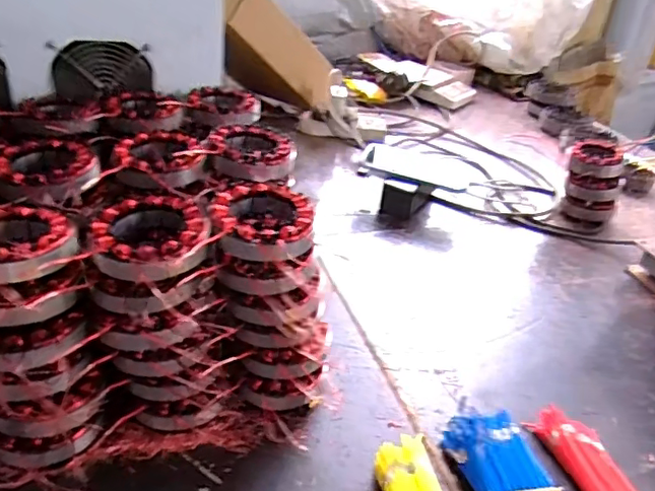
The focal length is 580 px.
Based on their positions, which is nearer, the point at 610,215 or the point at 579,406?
the point at 579,406

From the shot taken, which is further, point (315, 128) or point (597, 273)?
point (315, 128)

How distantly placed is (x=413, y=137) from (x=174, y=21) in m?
0.63

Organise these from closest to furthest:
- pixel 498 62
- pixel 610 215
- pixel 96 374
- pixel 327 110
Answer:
pixel 96 374 < pixel 610 215 < pixel 327 110 < pixel 498 62

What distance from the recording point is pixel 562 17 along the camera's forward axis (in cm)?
163.1

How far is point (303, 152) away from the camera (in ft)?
3.52

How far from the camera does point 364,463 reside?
49.6 centimetres

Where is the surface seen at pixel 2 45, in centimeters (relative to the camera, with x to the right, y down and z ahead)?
(-36.1, -22.3, 64.1)

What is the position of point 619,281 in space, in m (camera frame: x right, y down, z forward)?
(0.411, 0.051, 0.811)

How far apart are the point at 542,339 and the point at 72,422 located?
50.6cm

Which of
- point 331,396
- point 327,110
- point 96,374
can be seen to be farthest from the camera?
point 327,110

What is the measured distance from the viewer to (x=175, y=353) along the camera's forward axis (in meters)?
0.46

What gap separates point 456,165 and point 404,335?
55.8 centimetres

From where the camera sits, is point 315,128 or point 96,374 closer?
point 96,374

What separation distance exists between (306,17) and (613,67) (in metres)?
0.96

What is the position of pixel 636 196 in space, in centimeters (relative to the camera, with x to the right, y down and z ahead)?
(58.6, -9.3, 109.6)

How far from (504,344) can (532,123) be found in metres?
0.87

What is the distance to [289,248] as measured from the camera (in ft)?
1.47

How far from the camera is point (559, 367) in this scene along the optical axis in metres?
0.64

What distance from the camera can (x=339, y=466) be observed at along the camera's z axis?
49.2 centimetres

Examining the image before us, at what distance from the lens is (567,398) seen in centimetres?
59.6

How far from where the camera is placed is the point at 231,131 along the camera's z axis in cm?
60.2

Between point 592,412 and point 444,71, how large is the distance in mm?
1089
